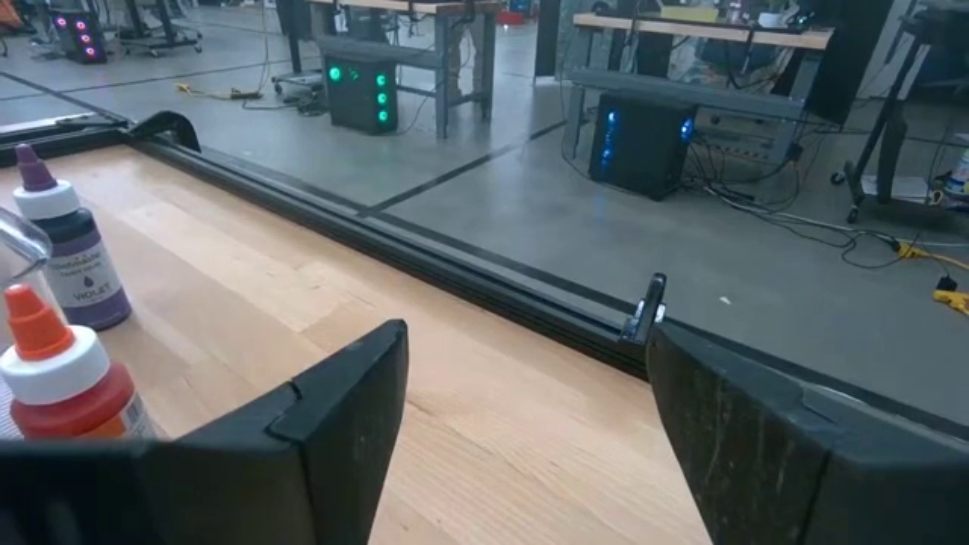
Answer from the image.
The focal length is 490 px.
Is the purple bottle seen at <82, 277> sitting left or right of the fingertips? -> Left.
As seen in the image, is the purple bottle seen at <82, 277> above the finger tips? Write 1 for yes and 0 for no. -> 1.
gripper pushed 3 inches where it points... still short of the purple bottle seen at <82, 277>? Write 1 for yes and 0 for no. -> 1
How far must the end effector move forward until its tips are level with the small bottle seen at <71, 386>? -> 48 millimetres or so.
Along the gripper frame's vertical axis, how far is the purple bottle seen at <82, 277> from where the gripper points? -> It's 55 millimetres down.
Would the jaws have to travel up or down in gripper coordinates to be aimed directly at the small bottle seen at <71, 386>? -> Move the gripper down.
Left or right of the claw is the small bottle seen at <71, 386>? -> It's left for the small bottle seen at <71, 386>.
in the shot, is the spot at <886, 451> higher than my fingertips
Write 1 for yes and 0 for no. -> 0.
